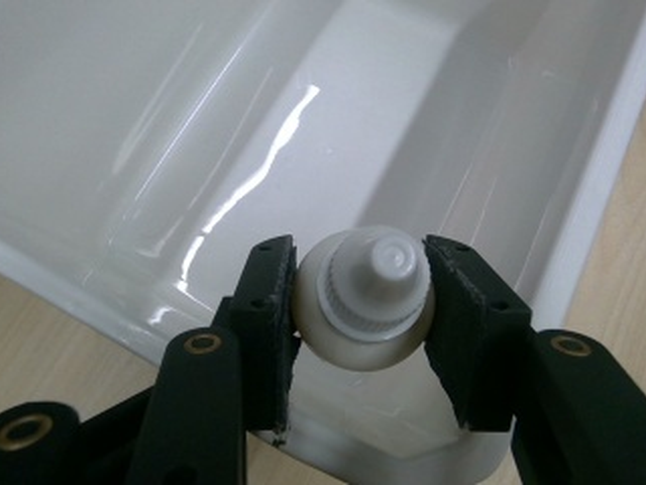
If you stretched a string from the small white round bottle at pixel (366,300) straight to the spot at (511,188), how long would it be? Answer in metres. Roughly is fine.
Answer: About 0.19 meters
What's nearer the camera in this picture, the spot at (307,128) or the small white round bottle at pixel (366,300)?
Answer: The small white round bottle at pixel (366,300)
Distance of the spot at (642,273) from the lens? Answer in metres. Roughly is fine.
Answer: About 0.23 meters
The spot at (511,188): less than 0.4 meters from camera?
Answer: Yes
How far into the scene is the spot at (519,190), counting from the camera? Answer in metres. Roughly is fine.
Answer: About 0.24 meters
